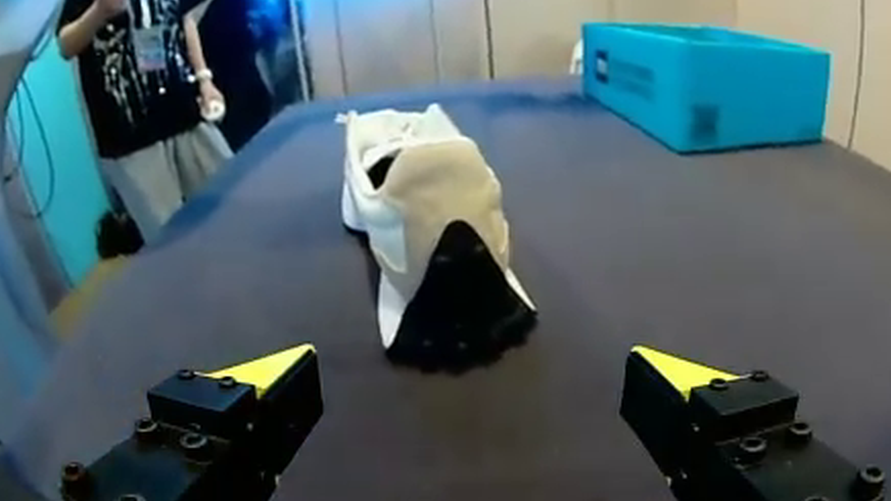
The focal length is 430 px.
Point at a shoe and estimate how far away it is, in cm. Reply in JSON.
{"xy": [419, 180], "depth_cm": 20.6}
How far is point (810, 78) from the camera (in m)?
0.469
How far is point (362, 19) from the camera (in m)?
1.944
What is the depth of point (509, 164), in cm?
50.2
